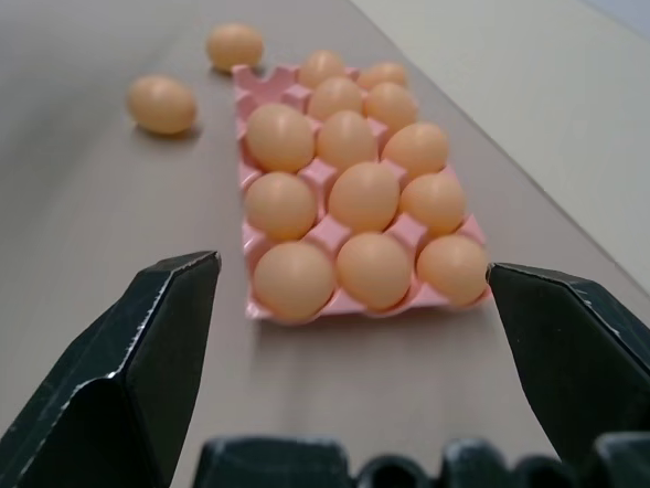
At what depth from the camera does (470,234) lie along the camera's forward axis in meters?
0.254

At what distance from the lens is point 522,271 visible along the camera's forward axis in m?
0.087

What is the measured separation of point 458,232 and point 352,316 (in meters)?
0.080

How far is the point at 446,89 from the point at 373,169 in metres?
0.215

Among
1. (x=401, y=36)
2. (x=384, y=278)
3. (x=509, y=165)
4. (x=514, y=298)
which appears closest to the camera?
(x=514, y=298)

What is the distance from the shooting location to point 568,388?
7.3cm

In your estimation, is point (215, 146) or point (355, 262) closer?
point (355, 262)

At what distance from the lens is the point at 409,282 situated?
22.3 cm

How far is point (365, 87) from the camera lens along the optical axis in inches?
13.34

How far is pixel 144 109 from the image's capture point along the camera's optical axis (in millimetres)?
298

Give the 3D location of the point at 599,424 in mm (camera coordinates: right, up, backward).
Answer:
(42, -28, -66)

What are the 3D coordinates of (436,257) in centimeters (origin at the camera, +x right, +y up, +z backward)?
(5.9, -0.7, -23.0)

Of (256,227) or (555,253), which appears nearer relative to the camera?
(256,227)

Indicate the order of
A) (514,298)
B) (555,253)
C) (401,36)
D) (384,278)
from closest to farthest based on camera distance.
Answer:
1. (514,298)
2. (384,278)
3. (555,253)
4. (401,36)

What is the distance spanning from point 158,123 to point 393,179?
0.559ft

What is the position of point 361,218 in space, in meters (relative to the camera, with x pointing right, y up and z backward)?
(0.020, 0.015, -0.244)

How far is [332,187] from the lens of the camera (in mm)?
264

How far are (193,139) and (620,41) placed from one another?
23.25 inches

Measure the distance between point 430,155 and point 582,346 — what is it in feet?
0.733

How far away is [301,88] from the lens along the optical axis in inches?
12.73

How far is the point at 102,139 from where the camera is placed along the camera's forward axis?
12.06 inches

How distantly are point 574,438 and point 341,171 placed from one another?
215 millimetres

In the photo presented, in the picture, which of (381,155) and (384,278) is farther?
(381,155)
